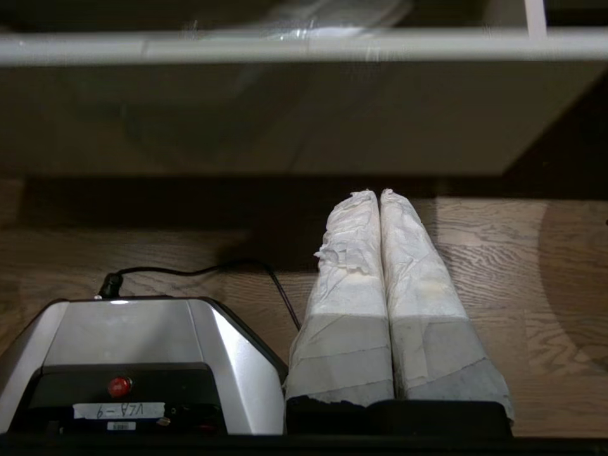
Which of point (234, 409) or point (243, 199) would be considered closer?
point (234, 409)

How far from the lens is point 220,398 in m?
0.561

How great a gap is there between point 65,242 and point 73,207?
0.080 m

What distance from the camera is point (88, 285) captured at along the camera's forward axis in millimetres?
890

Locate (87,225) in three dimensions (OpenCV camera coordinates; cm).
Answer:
(-46.9, -0.4, 92.5)

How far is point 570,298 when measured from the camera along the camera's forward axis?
0.750m

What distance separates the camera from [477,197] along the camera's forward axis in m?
0.828

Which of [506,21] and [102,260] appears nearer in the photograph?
[506,21]

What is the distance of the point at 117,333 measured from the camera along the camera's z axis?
60.4 centimetres

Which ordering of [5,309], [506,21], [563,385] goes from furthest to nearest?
[5,309] → [563,385] → [506,21]

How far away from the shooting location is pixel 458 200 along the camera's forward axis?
2.732ft

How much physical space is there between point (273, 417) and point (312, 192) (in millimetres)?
469

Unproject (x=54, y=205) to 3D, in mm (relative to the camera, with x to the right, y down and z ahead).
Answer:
(-550, -49, 947)

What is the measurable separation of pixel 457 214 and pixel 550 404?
402 millimetres

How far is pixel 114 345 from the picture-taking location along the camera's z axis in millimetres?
600

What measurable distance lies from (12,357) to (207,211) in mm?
417

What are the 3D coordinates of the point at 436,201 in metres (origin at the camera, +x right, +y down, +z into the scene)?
(0.282, -0.055, 0.839)

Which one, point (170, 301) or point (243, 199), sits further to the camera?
point (243, 199)

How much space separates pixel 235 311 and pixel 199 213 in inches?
8.96

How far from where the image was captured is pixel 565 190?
31.71 inches

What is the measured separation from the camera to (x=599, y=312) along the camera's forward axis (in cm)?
73.9

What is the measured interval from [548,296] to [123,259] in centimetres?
87.8

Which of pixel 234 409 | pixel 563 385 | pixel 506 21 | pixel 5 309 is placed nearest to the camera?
pixel 506 21
